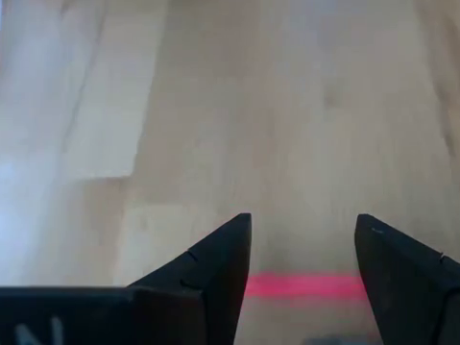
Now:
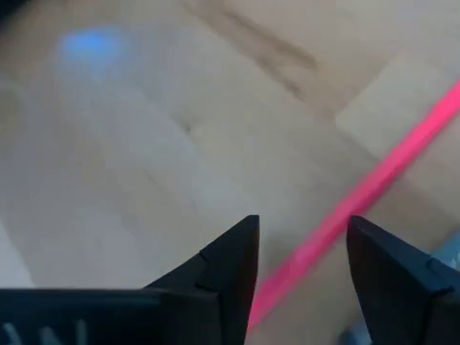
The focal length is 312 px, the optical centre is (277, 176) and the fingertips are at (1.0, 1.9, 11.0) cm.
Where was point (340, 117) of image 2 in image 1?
out of view
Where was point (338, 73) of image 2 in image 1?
out of view
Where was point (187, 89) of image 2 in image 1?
[353, 71]
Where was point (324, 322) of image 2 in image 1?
out of view
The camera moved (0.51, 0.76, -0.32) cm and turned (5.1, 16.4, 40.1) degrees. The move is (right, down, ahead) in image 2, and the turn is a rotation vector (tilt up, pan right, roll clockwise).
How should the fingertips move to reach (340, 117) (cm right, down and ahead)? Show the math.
In image 1: out of view, so can't triangulate
Depth ≈ 12.8 cm
Right of the camera = (x - centre x) × depth / focal length = (340 - 277) × 12.8 / 312 = 2.6 cm
Down from the camera = (y - centre y) × depth / focal length = (117 - 176) × 12.8 / 312 = -2.4 cm
From the fingertips = (right, down, depth) - fingertips = (2.6, -2.4, 12.8) - (1.0, 1.9, 11.0) = (1.6, -4.3, 1.8) cm
Between the fingers? no
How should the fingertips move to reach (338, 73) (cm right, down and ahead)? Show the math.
In image 1: out of view, so can't triangulate
Depth ≈ 13.5 cm
Right of the camera = (x - centre x) × depth / focal length = (338 - 277) × 13.5 / 312 = 2.6 cm
Down from the camera = (y - centre y) × depth / focal length = (73 - 176) × 13.5 / 312 = -4.5 cm
From the fingertips = (right, down, depth) - fingertips = (2.6, -4.5, 13.5) - (1.0, 1.9, 11.0) = (1.6, -6.4, 2.5) cm
Between the fingers? no
